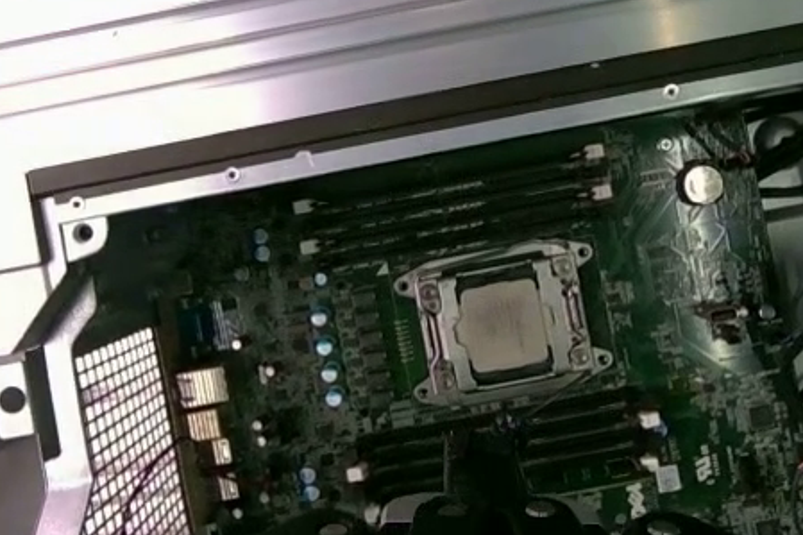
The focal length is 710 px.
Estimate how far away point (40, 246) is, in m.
0.224
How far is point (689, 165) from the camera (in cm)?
37.1
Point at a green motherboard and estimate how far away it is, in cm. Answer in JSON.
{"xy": [542, 281], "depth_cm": 36.6}
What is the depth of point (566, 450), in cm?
36.6
